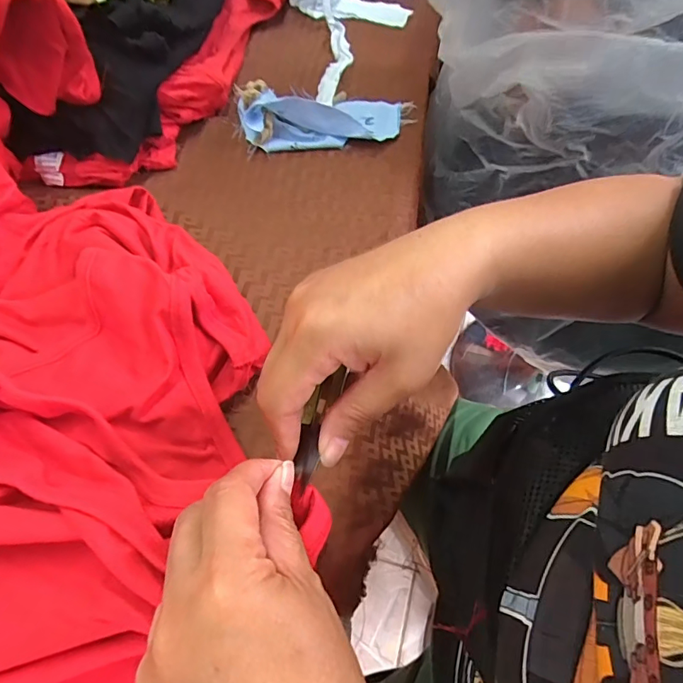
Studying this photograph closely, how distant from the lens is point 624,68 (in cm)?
38.1

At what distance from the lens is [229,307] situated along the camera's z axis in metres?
0.384

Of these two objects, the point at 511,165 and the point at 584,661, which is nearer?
the point at 584,661

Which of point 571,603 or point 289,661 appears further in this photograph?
point 571,603

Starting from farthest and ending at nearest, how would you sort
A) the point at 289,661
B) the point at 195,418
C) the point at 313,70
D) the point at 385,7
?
the point at 385,7, the point at 313,70, the point at 195,418, the point at 289,661

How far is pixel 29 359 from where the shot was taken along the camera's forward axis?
1.160 ft

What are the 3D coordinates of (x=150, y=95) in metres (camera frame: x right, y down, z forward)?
(-0.199, -0.257, 0.487)

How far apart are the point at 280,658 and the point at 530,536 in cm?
17.7

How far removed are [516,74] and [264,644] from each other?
0.483m

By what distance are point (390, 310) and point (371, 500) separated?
188 mm

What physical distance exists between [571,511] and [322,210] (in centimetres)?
34.4

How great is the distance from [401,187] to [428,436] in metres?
0.255

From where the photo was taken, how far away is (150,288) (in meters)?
0.343

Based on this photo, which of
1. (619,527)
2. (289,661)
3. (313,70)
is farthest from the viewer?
(313,70)

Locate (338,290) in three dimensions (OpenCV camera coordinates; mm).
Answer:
(-2, -22, 204)

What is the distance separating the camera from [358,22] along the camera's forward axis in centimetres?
69.4

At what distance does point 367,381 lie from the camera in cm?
21.3

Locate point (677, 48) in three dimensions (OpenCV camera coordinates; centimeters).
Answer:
(25.5, -22.2, 35.3)

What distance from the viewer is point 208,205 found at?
0.484 metres

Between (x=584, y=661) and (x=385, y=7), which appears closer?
(x=584, y=661)

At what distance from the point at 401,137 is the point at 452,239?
0.353m

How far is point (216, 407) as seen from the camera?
343mm

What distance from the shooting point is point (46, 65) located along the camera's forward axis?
0.438 meters
